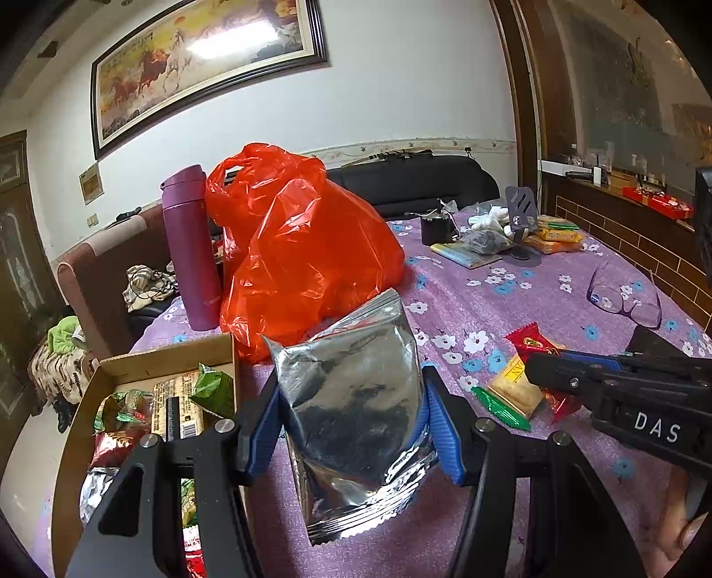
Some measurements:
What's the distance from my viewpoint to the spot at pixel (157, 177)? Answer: Around 151 centimeters.
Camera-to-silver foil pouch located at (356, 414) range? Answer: Around 9 centimeters.
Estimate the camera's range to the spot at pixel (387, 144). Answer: Around 153 centimeters.
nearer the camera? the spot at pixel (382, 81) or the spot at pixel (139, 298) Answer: The spot at pixel (139, 298).
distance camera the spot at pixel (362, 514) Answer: Around 8 centimeters.
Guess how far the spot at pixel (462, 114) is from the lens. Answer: Around 140 centimeters.
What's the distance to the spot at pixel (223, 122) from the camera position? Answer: Around 138 centimeters.
